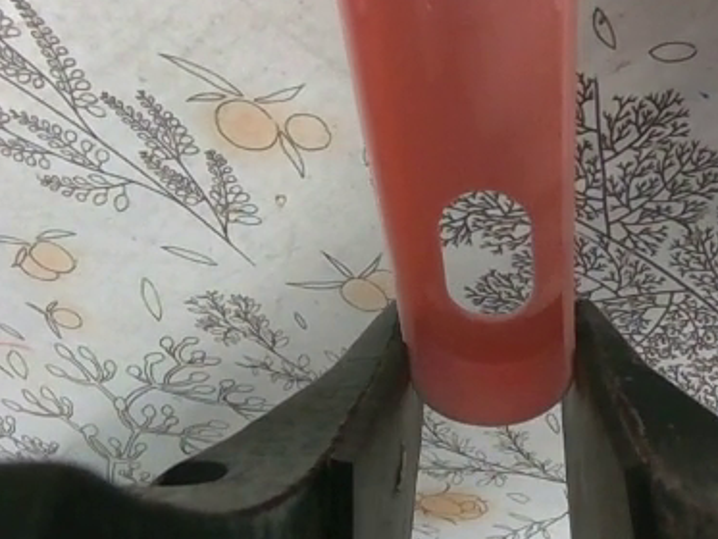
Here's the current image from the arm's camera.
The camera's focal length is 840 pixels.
- Camera-to-point column 264, row 385 range?
- 21.2 cm
- If you stretched a string from point column 264, row 385 straight to point column 672, row 4, how long would it be?
- 13.4 cm
- Give the depth of point column 672, row 4 relative to the camera.
- 12.1 cm
- Straight-line distance, point column 178, row 270 to point column 399, row 351?
- 7.9 cm
